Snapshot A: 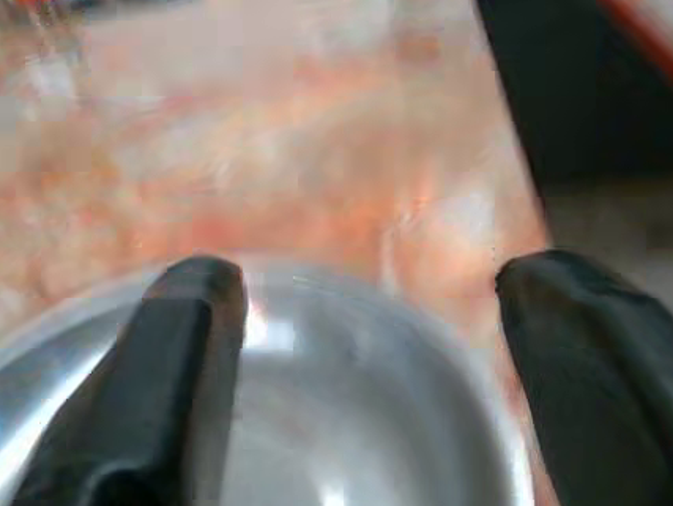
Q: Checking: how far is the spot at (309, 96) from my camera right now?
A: Approx. 51.7 centimeters.
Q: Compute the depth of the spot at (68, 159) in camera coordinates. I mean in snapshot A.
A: Approx. 49.4 centimeters.
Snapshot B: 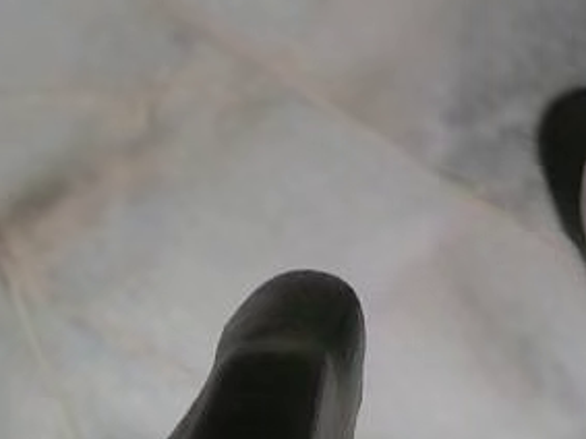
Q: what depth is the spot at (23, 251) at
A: Approx. 67.8 centimeters.
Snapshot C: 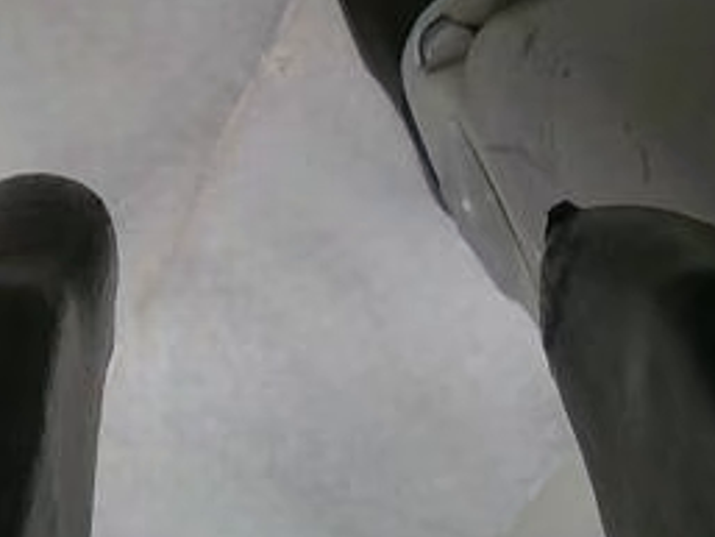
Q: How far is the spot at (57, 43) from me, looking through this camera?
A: Approx. 60.0 centimeters.
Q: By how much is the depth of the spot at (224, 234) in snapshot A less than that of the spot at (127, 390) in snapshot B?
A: 33.2 centimeters.
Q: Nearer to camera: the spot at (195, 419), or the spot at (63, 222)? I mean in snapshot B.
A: The spot at (195, 419).
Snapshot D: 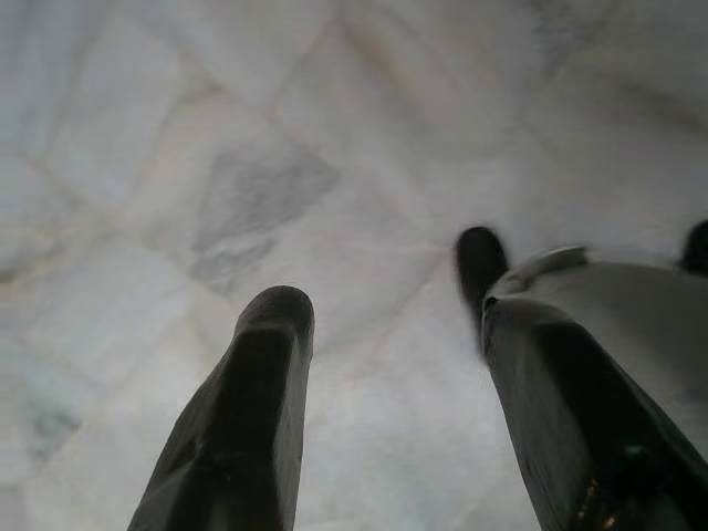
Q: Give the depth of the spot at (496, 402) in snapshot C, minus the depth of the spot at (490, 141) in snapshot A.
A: 27.9 centimeters.
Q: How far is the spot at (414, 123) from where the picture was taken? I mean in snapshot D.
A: Approx. 59.1 centimeters.
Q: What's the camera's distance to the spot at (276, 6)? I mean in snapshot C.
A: Approx. 59.8 centimeters.
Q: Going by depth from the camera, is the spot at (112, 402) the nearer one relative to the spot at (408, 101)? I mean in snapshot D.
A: No.
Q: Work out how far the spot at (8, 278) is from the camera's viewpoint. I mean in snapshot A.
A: Approx. 34.9 centimeters.
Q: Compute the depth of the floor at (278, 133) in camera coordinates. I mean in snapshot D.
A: Approx. 61.5 centimeters.
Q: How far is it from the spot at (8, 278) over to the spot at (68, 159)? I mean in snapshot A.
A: Approx. 17.2 centimeters.
